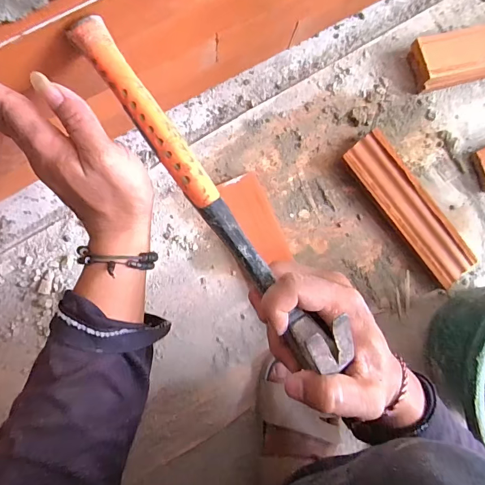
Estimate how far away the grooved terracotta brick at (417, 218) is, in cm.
50.6
